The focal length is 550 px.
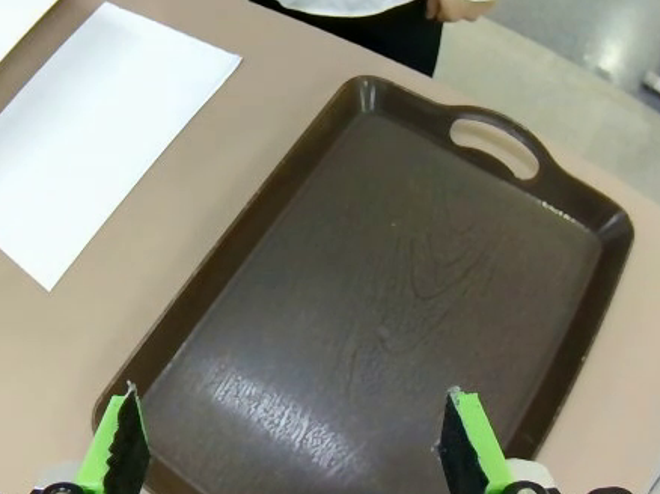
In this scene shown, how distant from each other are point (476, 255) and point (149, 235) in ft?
0.909

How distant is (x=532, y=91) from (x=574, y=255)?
1.385 m

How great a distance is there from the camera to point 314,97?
1.656 ft

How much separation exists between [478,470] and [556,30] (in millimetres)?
1988

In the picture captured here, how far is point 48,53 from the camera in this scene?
551 millimetres

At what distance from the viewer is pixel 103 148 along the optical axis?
49.2 centimetres

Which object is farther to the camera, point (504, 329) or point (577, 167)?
point (577, 167)

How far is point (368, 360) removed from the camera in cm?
40.2

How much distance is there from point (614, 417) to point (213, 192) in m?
0.391

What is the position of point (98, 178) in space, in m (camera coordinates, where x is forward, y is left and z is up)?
(0.479, 0.218, 0.065)

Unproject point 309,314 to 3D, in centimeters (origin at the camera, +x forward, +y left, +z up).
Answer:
(41.8, 1.5, -5.2)

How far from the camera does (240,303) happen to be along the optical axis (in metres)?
0.422

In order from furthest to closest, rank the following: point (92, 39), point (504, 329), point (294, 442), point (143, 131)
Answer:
point (92, 39)
point (143, 131)
point (504, 329)
point (294, 442)

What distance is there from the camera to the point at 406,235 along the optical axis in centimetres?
44.1

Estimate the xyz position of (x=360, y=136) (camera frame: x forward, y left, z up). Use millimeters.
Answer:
(477, -28, 98)

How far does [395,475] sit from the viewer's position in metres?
0.369

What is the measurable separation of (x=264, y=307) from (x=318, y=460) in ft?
0.408

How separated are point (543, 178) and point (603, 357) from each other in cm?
16.0

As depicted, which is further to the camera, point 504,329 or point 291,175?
point 291,175

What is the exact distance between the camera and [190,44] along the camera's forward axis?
539 mm

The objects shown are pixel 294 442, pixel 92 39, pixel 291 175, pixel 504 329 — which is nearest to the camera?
pixel 294 442

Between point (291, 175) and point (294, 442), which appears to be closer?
point (294, 442)

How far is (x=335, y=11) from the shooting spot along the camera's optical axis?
679mm
